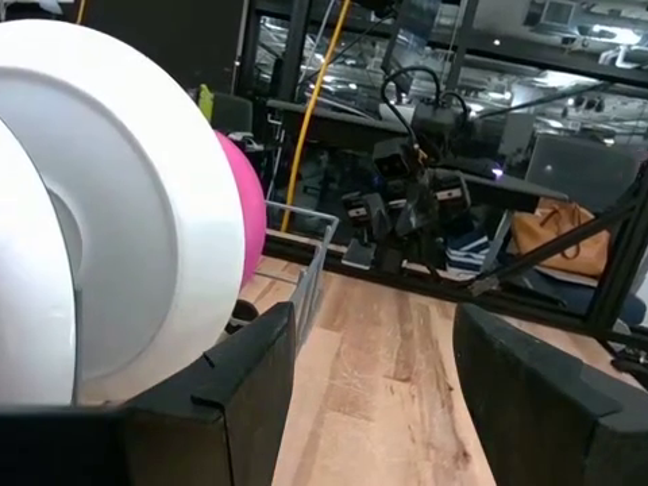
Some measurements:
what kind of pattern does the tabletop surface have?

It has a light wood grain with some darker brown streaks.

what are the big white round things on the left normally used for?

They look like plates, which are normally used for serving food.

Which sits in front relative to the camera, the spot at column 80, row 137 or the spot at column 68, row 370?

the spot at column 68, row 370

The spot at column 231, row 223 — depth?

approx. 23.4 cm

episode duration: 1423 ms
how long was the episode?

The episode lasted 1423 ms.

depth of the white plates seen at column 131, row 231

approx. 22.4 cm

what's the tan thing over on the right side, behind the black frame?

a brown bag

